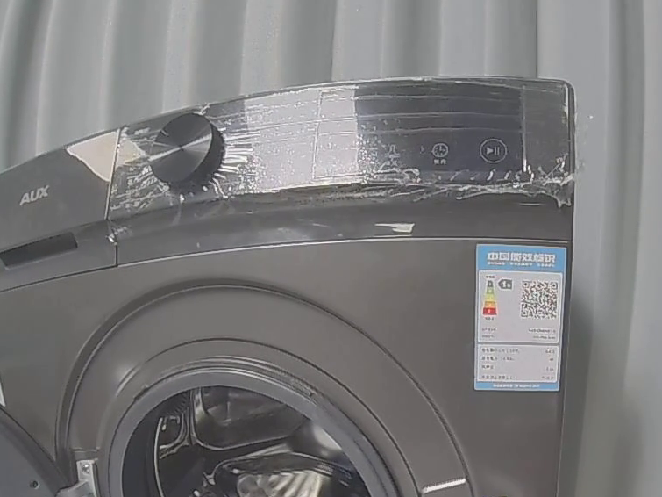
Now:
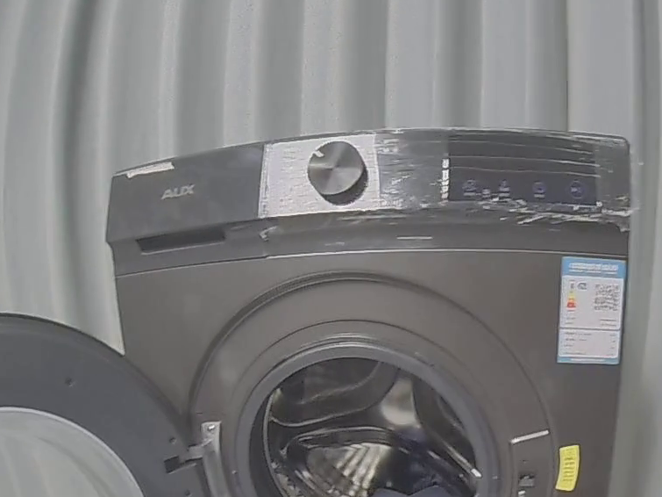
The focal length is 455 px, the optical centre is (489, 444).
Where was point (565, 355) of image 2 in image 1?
[483, 379]
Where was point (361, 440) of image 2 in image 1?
[294, 466]
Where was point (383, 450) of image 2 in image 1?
[320, 477]
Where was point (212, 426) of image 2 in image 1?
[87, 464]
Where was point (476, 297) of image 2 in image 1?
[361, 304]
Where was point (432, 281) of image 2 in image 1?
[304, 286]
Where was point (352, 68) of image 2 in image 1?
[292, 48]
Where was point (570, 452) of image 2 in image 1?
out of view
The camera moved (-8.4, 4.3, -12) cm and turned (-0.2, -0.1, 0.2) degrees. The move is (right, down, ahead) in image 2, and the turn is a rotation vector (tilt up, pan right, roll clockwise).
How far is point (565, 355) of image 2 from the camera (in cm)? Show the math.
Match in image 1: (483, 379)
Lens distortion: small
With the camera's turn undone = (483, 379) rotated by (0.2, 0.1, -0.2) degrees = (484, 377)
Disparity in x = 484 - 565 = -81 px
Pixels from centre = 484 - 489 = -5 px
Depth = (focal length * move right - pixels from centre * move ahead) / disparity = (455 * (-8.4) - (-5) * (-12)) / (-81) = (-3822 - 60) / (-81) = -3882 / (-81) = 47.9 cm
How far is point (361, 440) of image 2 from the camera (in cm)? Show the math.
Match in image 1: (294, 466)
Lens distortion: too large to triangulate
Estimated depth ≈ 82.8 cm
